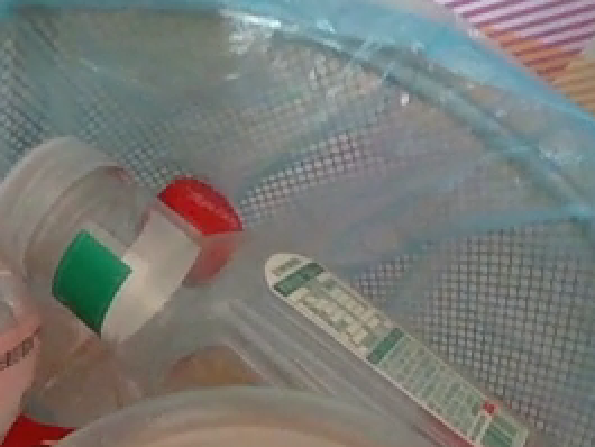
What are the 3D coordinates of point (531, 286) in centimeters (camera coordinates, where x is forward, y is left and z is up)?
(24.7, -6.3, -1.7)

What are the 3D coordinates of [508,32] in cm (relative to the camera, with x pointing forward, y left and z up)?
(44.7, -10.4, 9.5)

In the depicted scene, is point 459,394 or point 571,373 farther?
point 571,373

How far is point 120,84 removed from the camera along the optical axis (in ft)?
0.769

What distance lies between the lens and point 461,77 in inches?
9.02

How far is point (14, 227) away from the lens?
0.238 m

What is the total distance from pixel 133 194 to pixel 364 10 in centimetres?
8.3

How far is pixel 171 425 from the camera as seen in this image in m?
0.083

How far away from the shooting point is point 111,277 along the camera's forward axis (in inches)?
9.26

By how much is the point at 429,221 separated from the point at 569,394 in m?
0.060

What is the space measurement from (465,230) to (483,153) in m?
0.024

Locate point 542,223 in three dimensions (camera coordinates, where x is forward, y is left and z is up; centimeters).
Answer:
(23.7, -6.4, 0.0)

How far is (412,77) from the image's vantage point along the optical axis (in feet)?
0.757

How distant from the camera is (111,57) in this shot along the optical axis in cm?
22.5

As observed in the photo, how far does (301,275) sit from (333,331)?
0.058ft

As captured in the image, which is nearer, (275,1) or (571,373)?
(275,1)

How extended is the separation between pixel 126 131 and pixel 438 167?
0.089 meters

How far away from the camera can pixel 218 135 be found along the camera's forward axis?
25.5 cm

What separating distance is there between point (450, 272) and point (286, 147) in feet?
0.198

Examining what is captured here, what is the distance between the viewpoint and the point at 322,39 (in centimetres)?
22.5
